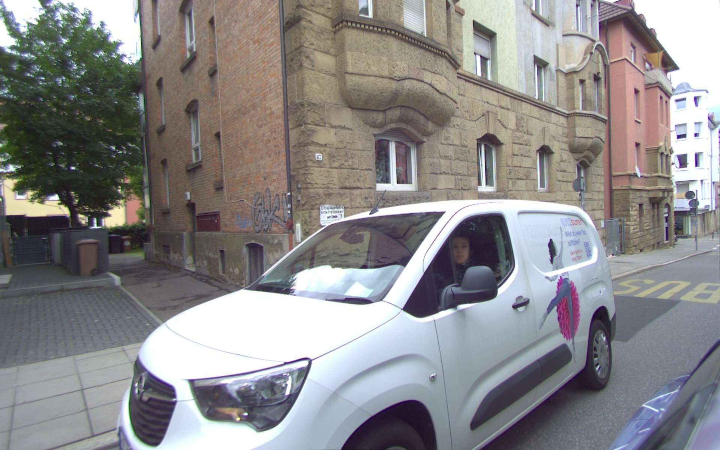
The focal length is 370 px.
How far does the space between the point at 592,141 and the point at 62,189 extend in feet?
78.1

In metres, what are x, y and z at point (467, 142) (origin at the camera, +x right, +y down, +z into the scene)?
(3.15, -2.11, 10.43)

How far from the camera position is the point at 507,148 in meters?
12.0

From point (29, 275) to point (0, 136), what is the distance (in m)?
8.98

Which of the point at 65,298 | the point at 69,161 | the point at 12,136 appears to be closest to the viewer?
the point at 65,298

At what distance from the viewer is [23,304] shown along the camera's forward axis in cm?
718

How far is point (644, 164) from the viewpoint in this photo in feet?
78.2

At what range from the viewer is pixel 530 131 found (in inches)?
511

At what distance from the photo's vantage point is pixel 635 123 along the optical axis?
22350mm

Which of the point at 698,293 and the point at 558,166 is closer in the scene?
the point at 698,293

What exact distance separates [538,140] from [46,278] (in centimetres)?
1552

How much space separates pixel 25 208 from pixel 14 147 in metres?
21.3

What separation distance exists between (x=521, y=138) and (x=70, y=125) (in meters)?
17.8

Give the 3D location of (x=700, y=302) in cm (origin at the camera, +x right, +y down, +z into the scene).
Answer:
(692, 158, 746)

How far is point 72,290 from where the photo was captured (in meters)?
8.41

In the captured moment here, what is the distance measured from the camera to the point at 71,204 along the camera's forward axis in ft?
54.4

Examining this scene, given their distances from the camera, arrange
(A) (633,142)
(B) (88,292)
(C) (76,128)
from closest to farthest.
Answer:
(B) (88,292)
(C) (76,128)
(A) (633,142)

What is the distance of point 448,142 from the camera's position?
390 inches

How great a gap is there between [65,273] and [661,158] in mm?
31747

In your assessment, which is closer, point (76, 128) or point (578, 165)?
point (76, 128)

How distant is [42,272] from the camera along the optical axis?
1078 centimetres

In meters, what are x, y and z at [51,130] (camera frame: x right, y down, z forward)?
(-11.11, -3.18, 13.62)
